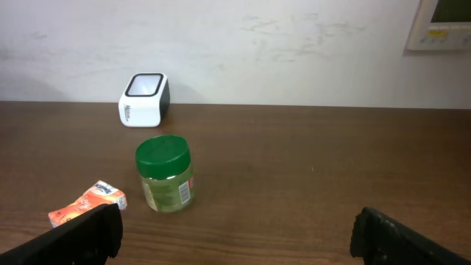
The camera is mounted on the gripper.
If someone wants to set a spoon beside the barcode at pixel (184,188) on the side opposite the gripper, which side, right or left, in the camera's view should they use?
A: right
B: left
B
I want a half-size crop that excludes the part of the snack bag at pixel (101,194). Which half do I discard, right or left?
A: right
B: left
B
